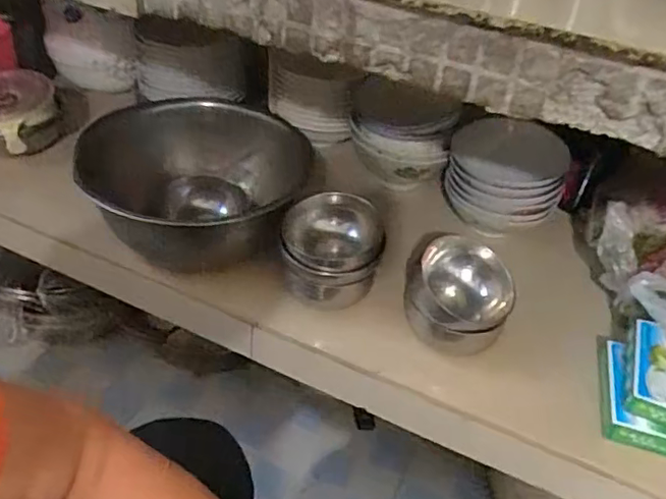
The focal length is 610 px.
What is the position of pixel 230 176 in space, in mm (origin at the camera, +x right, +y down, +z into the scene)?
(-147, -105, 872)

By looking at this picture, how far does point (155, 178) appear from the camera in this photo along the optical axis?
762 millimetres

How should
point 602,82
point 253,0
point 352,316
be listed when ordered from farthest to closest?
point 352,316
point 253,0
point 602,82

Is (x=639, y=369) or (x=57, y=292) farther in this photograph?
(x=57, y=292)

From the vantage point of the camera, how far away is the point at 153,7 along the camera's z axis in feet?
1.737

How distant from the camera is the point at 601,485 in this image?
23.67 inches

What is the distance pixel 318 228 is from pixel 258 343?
0.503ft

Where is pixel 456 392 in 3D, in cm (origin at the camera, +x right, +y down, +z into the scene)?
(13.2, 15.3, 64.8)

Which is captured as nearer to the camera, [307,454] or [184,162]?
[184,162]

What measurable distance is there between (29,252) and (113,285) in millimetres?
145

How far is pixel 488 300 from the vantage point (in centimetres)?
65.5

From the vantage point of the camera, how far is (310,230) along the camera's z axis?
0.709m

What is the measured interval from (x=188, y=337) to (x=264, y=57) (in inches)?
18.67

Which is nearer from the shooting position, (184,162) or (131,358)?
(184,162)

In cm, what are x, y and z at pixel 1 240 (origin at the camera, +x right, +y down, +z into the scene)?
(-45.7, -1.2, 83.6)

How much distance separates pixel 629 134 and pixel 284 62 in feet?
1.789

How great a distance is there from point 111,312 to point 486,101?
763 millimetres

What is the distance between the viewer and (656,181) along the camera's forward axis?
32.94 inches

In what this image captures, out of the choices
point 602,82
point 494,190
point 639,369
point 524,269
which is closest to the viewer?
point 602,82

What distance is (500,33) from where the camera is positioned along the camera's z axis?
42.2cm

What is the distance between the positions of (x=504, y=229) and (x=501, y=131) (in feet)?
0.443

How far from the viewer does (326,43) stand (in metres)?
0.481

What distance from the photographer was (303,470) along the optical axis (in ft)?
3.307
